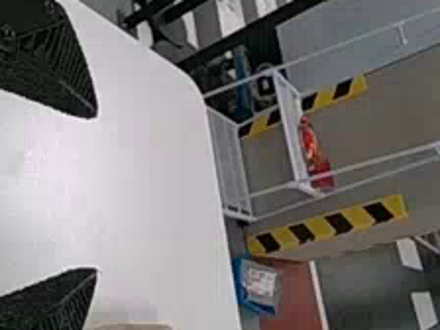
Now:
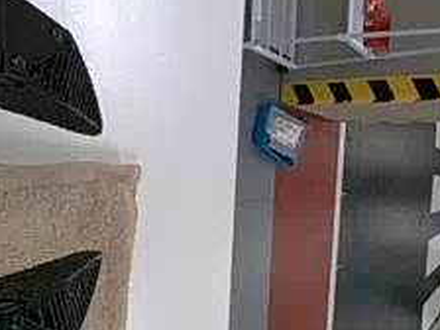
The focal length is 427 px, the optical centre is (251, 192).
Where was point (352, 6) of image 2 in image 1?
[293, 157]
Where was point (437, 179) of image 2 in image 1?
[415, 297]
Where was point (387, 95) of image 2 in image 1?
[346, 226]
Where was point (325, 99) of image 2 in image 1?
[289, 242]
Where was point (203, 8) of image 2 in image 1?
[185, 179]
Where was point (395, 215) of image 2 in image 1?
out of view
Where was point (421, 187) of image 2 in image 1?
[403, 308]
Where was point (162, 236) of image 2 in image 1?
out of view
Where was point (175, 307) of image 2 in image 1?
out of view
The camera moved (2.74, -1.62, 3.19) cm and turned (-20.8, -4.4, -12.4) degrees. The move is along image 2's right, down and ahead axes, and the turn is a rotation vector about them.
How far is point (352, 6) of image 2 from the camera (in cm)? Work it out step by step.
Same point in image 1: (293, 157)
Lens distortion: small
Without the rotation = (293, 157) rotated by (20.8, 4.4, 12.4) degrees = (358, 4)
Shift in x = 358 - 352 = 6 px, too small to triangulate
Depth ≈ 155.4 cm
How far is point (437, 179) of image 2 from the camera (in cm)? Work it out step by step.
Same point in image 1: (415, 297)
Lens distortion: small
Without the rotation = (415, 297) rotated by (20.8, 4.4, 12.4) degrees = (437, 178)
Shift in y = 178 - 179 = -1 px, too small to triangulate
Depth ≈ 625.3 cm
